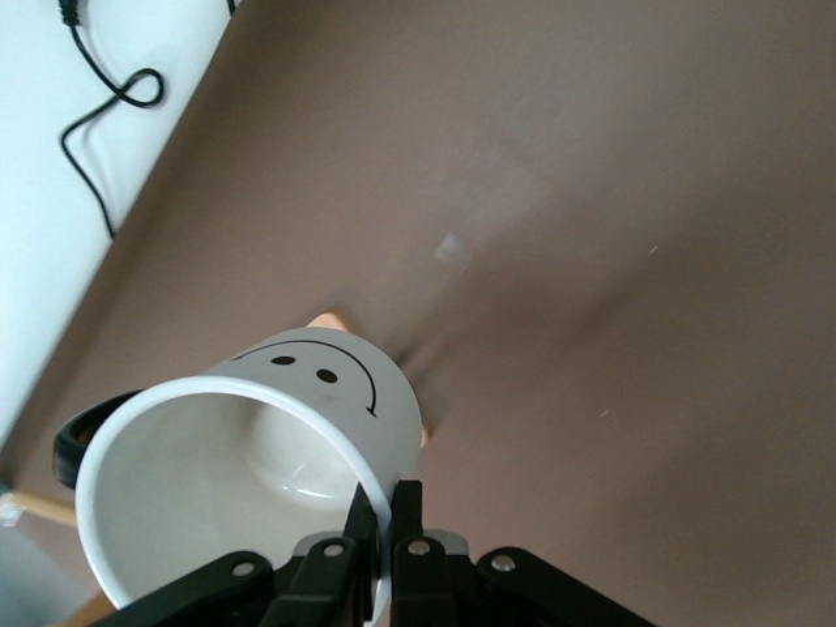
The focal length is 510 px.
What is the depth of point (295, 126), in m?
0.454
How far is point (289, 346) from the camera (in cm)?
18.3
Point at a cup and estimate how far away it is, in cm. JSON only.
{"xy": [244, 456], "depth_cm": 21.5}
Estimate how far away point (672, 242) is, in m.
0.399
